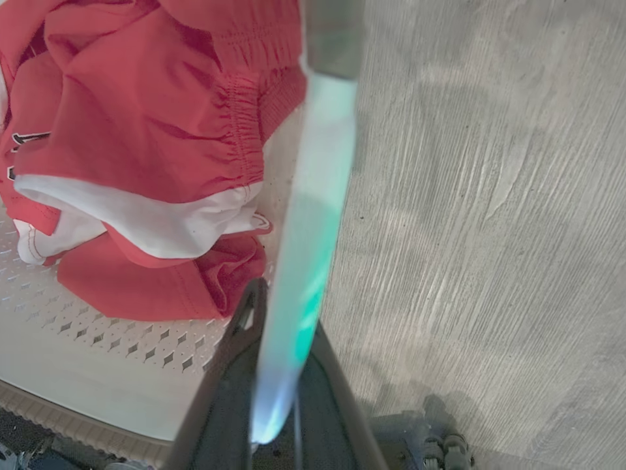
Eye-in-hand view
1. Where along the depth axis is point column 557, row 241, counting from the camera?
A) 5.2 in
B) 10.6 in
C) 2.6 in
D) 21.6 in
B
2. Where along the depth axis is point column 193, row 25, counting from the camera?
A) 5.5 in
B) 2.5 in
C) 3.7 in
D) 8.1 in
A
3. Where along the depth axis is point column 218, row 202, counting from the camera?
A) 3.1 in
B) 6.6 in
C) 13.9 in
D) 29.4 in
B
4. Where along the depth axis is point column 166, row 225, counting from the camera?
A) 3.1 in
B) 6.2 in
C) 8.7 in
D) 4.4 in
B
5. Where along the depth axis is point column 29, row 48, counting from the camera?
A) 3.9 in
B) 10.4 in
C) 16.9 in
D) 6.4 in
D
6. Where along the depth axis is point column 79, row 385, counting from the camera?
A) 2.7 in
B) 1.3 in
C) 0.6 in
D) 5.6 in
D
